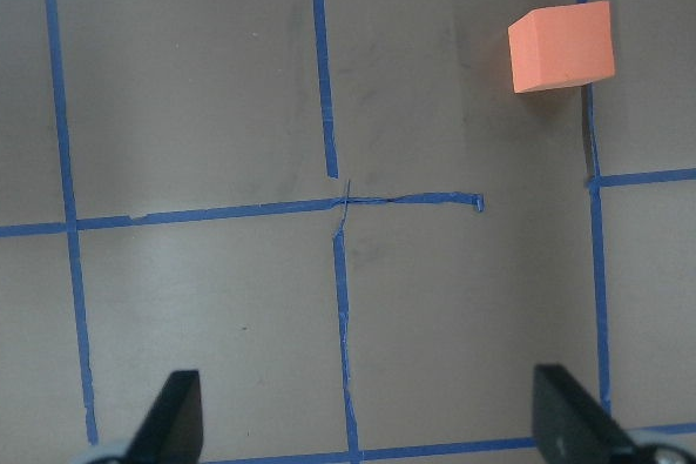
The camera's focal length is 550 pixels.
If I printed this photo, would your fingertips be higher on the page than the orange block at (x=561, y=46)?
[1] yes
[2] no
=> 2
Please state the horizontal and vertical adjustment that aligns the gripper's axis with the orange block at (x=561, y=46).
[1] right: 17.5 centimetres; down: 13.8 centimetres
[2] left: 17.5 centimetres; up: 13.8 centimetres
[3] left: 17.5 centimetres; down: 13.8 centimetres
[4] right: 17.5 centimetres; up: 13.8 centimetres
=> 4
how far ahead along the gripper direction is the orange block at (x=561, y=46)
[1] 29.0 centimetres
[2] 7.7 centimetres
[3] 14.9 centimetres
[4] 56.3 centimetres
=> 1
